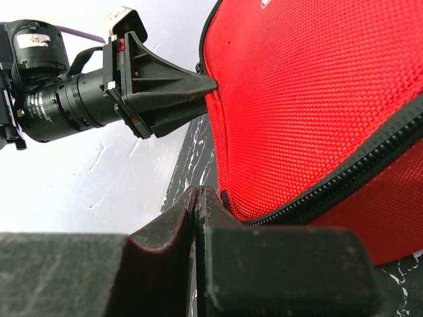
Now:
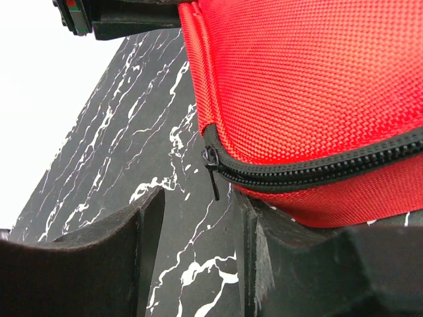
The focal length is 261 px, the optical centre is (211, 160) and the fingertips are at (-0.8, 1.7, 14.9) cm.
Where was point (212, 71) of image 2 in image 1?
[225, 145]
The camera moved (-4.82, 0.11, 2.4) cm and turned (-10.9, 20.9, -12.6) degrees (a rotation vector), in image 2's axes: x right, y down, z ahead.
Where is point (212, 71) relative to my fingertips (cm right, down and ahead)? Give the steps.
In image 1: (225, 145)
Lens distortion: small
Without the rotation = (225, 145) rotated by (10.9, -20.9, 12.6) degrees = (136, 85)
Shift in x = 136 - 212 = -76 px
Pixels from centre = 136 - 211 = -75 px
Depth = (focal length · move right - pixels from centre · move ahead) / shift = (261 · (-4.82) - (-75) · 2.4) / (-76) = (-1258.02 - (-180)) / (-76) = -1078.02 / (-76) = 14.2 cm
Right of the camera = (x - centre x) · depth / focal length = (212 - 211) · 14.2 / 261 = 0.1 cm
Down from the camera = (y - centre y) · depth / focal length = (71 - 160) · 14.2 / 261 = -4.8 cm
Offset = (right, down, depth) - fingertips = (0.1, -4.8, 14.2) - (-0.8, 1.7, 14.9) = (0.9, -6.5, -0.7) cm
Between the fingers? no
